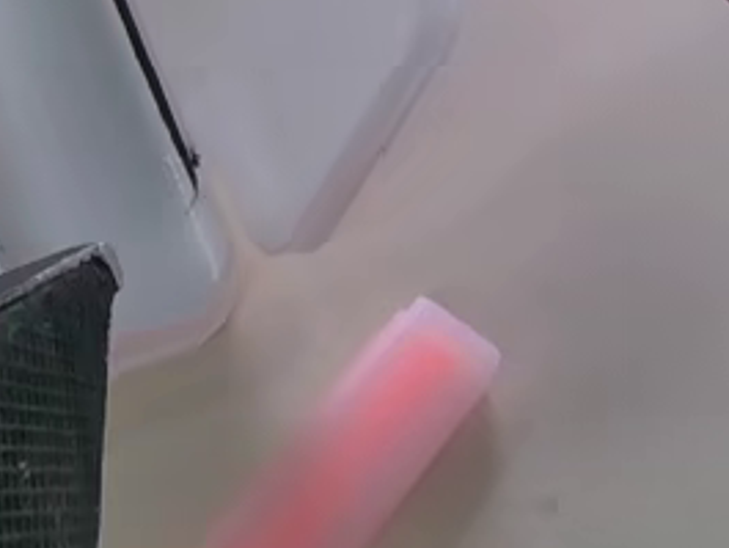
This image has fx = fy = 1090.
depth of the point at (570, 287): 25.8 centimeters.
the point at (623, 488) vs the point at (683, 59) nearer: The point at (623, 488).
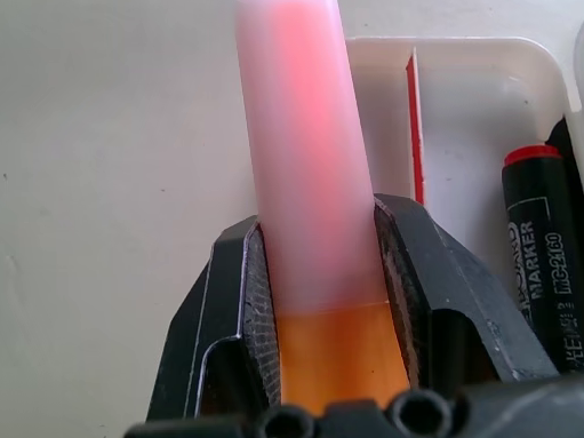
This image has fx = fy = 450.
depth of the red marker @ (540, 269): 12.7 centimeters.
